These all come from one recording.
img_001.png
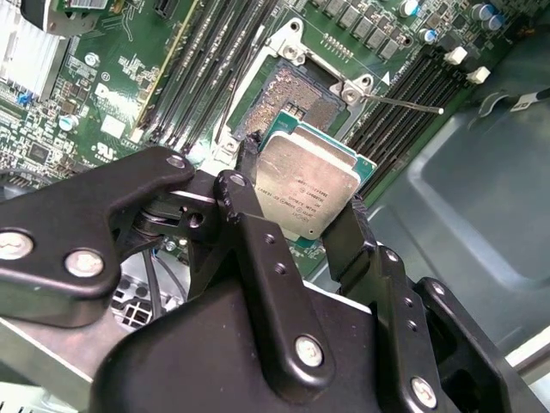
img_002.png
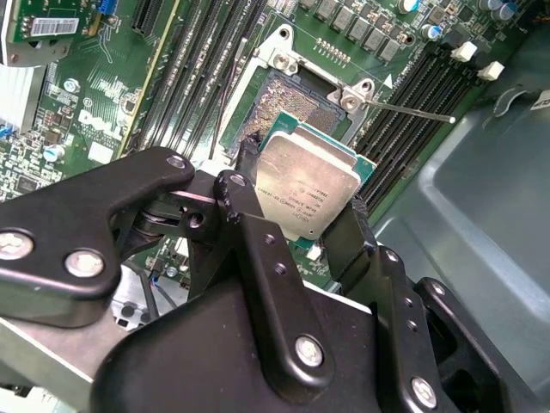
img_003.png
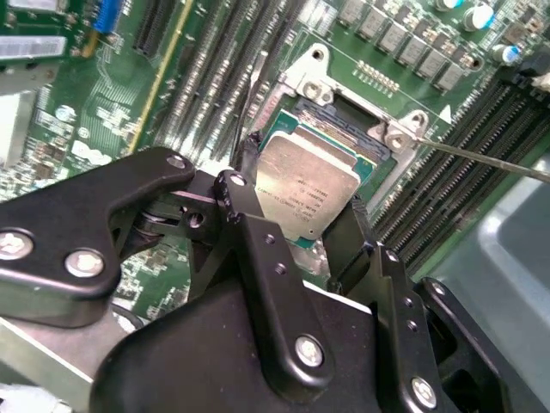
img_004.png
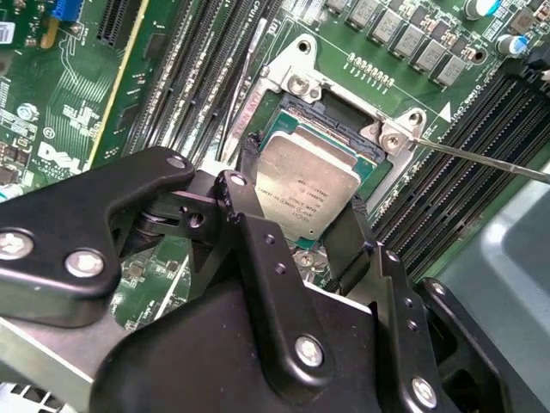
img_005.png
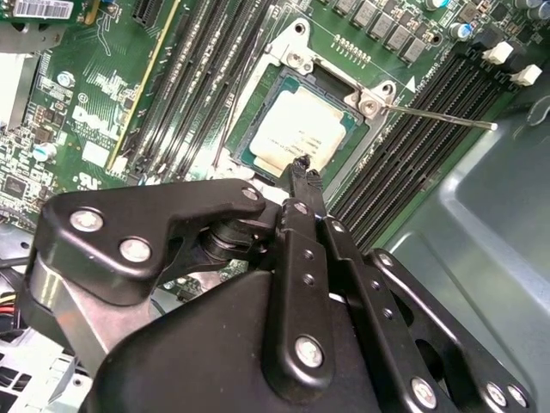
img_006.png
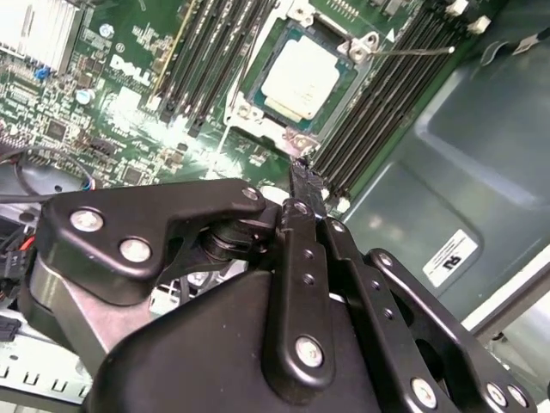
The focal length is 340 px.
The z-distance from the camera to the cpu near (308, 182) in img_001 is 0.142 m.
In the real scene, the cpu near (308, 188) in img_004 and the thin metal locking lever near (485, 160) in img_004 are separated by 0.064 m, point to point.
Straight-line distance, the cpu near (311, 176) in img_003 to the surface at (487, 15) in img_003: 0.095 m.
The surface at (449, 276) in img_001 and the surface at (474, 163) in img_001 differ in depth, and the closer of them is the surface at (449, 276) in img_001.
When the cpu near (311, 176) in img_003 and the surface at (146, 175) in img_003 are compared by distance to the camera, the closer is the surface at (146, 175) in img_003.
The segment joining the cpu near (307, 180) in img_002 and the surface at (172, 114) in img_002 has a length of 0.102 m.
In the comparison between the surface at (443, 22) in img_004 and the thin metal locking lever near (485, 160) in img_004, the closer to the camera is the thin metal locking lever near (485, 160) in img_004.
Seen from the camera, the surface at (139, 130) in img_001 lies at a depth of 0.208 m.
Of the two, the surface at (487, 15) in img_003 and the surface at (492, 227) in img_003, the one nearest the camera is the surface at (487, 15) in img_003.
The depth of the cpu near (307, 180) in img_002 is 0.142 m.
